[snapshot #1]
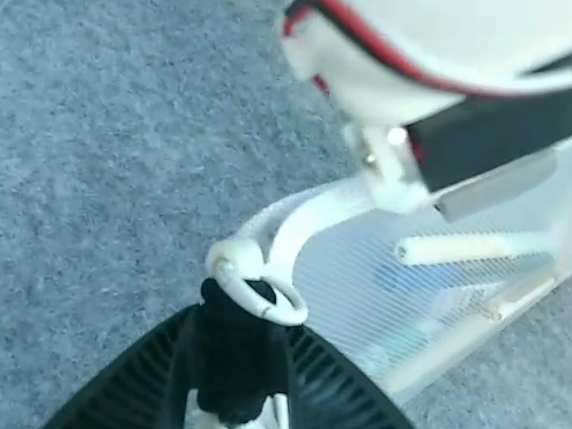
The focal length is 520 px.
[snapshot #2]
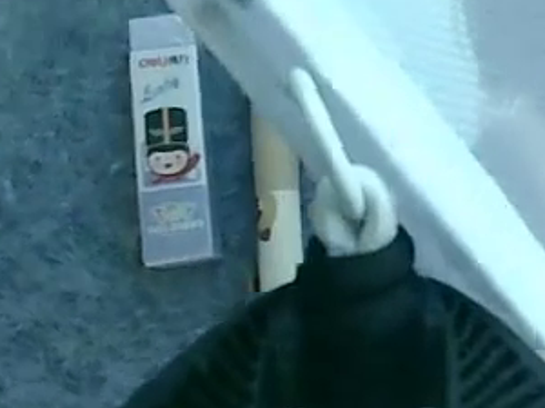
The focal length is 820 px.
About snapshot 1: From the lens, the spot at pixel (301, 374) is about ten centimetres away.
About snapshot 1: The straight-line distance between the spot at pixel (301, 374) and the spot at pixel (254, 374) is two centimetres.
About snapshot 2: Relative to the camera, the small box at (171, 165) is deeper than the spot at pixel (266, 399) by ten centimetres.
